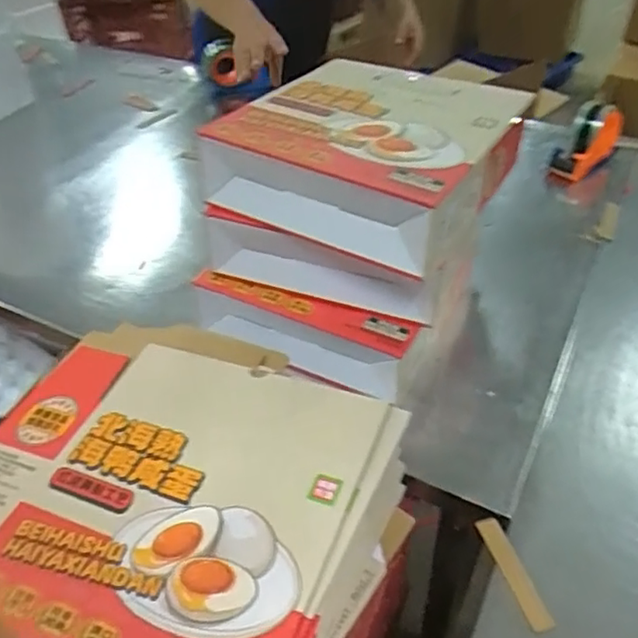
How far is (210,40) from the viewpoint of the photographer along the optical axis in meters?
1.415

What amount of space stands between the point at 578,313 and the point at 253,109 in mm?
490

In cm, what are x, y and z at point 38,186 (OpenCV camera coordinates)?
(-55.9, -26.4, 122.6)

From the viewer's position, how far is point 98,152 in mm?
1213

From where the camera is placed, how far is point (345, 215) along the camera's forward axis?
24.75 inches

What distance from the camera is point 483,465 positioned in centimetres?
65.8

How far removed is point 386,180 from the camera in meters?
0.604

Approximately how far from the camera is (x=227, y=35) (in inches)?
50.30

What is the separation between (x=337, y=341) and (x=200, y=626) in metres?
0.348

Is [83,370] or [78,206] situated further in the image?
[78,206]

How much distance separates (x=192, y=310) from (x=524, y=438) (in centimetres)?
43.2

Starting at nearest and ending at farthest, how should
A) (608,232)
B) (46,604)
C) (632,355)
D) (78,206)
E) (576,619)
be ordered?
(46,604), (576,619), (632,355), (608,232), (78,206)

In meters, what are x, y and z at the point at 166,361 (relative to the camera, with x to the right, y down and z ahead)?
(-0.162, 0.045, 0.652)

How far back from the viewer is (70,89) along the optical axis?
1472mm

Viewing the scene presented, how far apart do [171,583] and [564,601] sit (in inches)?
13.58

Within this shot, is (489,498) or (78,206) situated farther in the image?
(78,206)

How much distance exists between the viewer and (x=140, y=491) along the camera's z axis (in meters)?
0.541

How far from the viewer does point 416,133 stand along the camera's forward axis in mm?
676

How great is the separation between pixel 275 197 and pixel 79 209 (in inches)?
22.82

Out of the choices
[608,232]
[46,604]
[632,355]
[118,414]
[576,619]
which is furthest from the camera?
[608,232]

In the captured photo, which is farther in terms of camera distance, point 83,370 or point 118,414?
point 83,370

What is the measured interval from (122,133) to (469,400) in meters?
1.013

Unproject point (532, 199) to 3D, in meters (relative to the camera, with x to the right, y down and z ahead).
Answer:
(0.412, -0.231, 1.185)
